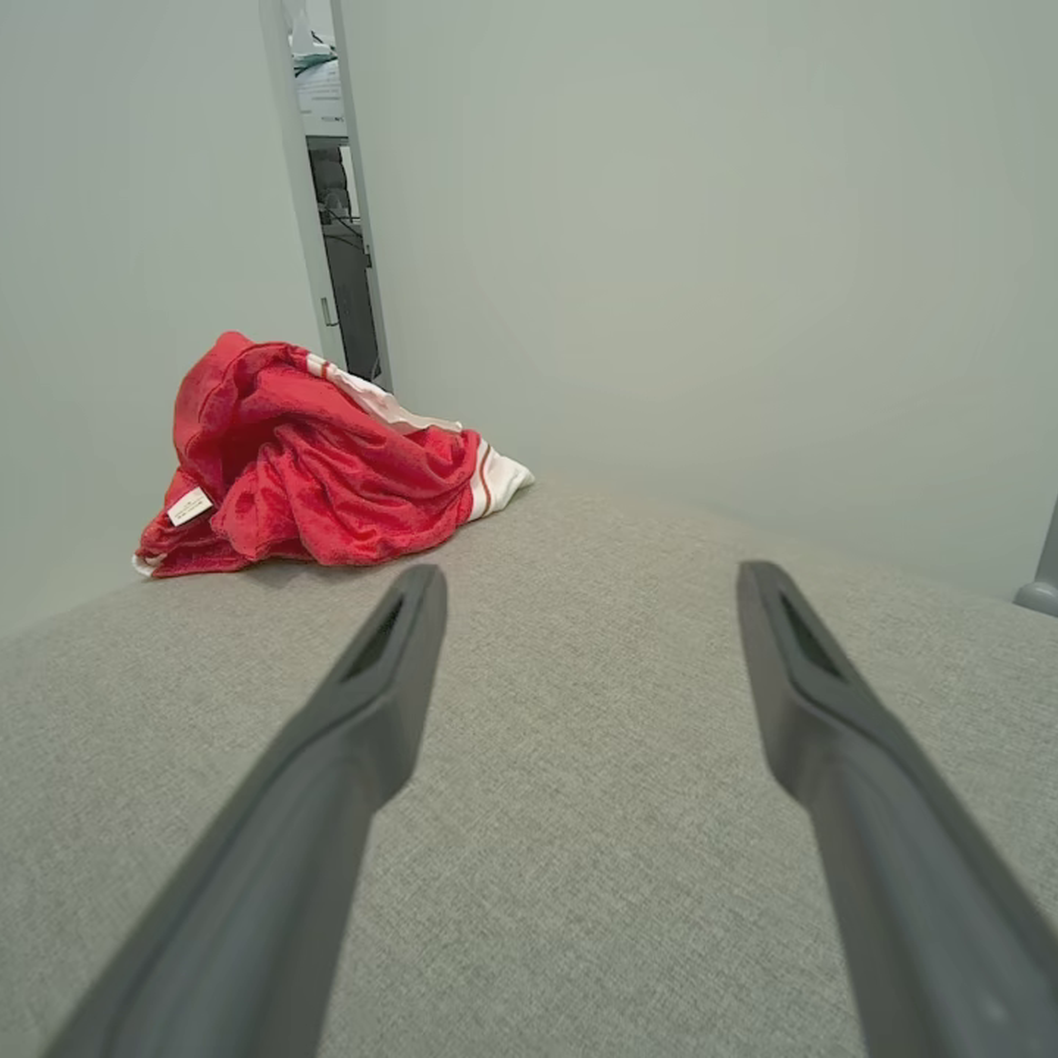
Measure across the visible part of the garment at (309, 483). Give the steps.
Real span ≈ 19.5 cm
Edge pixels: (175, 448), (462, 523)
Span in pixels = √((462 - 175)² + (523 - 448)²) = 297 px
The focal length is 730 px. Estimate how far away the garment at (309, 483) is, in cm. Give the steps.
Depth = focal length · real span / span in pixels = 730 · 19.5 / 297 = 47.9 cm
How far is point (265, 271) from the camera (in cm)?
86.6
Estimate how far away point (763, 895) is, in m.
0.239
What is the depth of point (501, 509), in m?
0.549
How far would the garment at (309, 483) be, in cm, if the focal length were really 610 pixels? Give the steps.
Depth = focal length · real span / span in pixels = 610 · 19.5 / 297 = 40.1 cm
